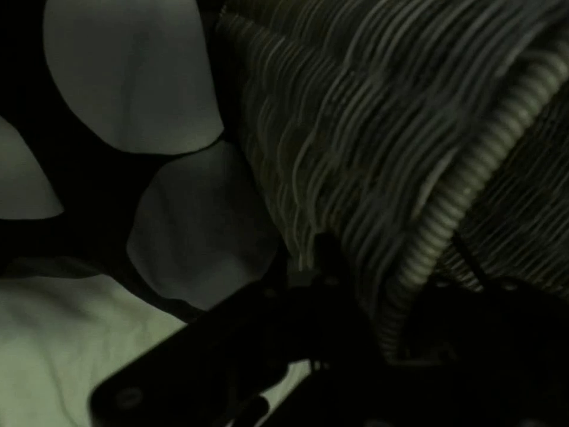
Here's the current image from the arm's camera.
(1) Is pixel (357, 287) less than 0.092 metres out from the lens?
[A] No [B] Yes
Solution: [A]
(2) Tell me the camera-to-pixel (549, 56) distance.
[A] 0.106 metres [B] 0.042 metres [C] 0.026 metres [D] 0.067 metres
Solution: [A]
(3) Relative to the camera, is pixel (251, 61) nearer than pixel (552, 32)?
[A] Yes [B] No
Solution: [B]
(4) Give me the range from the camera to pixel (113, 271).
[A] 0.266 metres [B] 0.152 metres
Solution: [A]
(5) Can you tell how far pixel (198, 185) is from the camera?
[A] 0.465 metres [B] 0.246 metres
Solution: [B]
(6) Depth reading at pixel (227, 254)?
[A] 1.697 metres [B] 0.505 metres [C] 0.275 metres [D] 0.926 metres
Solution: [C]
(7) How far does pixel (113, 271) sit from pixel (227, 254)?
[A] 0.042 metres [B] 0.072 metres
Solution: [B]
